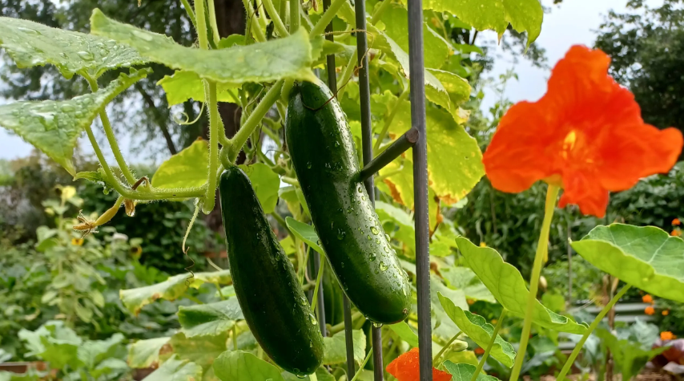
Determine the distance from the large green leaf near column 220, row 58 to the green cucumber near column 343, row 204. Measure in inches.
5.4 inches
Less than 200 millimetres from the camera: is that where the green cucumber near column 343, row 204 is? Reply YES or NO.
NO
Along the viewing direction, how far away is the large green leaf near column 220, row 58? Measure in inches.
12.3 inches
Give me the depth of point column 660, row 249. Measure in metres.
0.433 metres
